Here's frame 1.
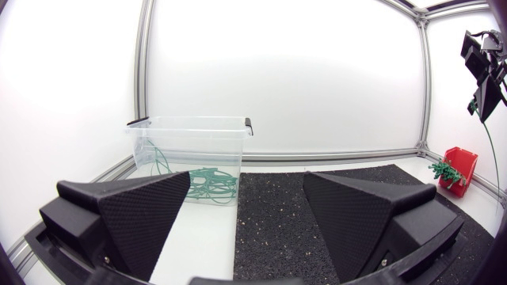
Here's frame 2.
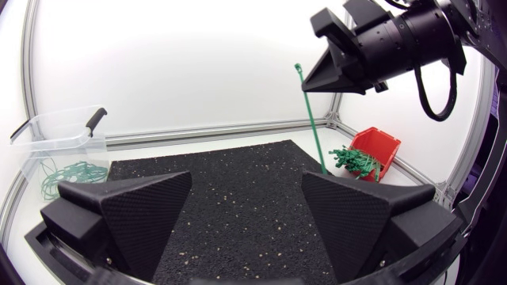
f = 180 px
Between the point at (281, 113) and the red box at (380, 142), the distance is 44 cm.
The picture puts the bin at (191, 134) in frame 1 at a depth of 32 cm.
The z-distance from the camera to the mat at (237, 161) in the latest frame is 49 cm.
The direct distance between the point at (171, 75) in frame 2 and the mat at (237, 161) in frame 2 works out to 33 cm.
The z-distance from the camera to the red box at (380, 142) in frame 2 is 55 cm.
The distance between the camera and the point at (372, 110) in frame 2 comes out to 68 cm.
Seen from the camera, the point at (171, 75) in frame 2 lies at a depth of 51 cm.
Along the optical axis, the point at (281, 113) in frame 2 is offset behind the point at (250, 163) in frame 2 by 27 cm.
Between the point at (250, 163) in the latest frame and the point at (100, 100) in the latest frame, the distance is 51 cm.
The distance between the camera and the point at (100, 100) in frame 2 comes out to 43 cm.
